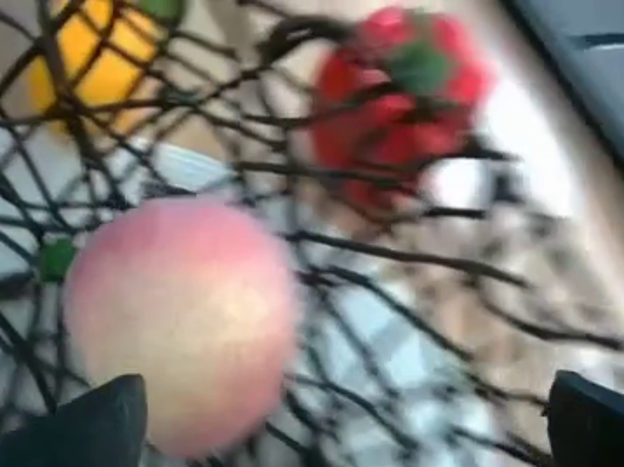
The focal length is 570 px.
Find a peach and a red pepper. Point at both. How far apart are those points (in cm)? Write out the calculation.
Peach: pixel (181, 301), depth ≈ 15.0 cm
Red pepper: pixel (409, 49), depth ≈ 23.9 cm
Offset across the image ≈ 13.3 cm
Depth offset = 23.9 - 15.0 = 8.9 cm
Total distance = √(offset across the image² + depth offset²) = √(13.3² + 8.9²) = 16.0 cm
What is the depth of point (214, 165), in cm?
28.4
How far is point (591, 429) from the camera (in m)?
0.09
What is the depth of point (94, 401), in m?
0.09
